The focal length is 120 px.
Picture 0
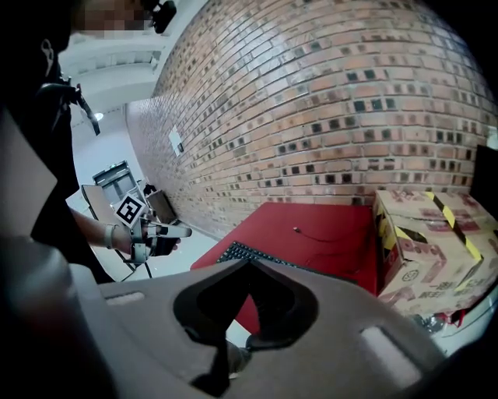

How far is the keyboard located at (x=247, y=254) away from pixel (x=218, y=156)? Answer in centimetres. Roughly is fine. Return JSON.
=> {"value_cm": 76}
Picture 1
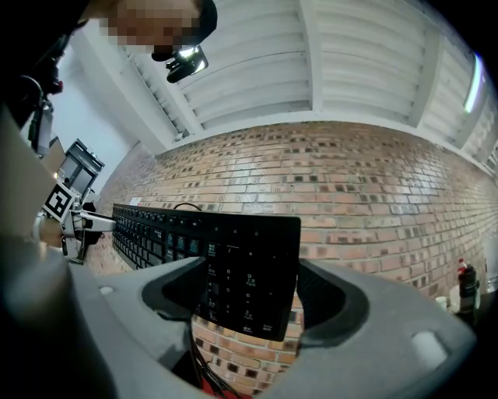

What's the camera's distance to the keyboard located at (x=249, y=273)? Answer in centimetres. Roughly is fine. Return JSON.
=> {"value_cm": 9}
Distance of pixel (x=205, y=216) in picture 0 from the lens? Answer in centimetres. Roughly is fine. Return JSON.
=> {"value_cm": 167}
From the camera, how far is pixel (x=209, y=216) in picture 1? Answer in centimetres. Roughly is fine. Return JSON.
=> {"value_cm": 11}
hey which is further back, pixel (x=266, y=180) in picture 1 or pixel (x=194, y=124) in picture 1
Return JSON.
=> {"value": "pixel (x=194, y=124) in picture 1"}
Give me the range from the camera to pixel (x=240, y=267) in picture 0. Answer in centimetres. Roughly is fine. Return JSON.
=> {"value_cm": 9}
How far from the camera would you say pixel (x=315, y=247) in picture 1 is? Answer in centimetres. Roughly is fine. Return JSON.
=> {"value_cm": 40}
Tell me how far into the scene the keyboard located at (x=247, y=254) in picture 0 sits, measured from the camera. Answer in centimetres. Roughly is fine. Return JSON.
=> {"value_cm": 39}
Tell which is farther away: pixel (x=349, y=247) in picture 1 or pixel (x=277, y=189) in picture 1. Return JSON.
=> {"value": "pixel (x=277, y=189) in picture 1"}
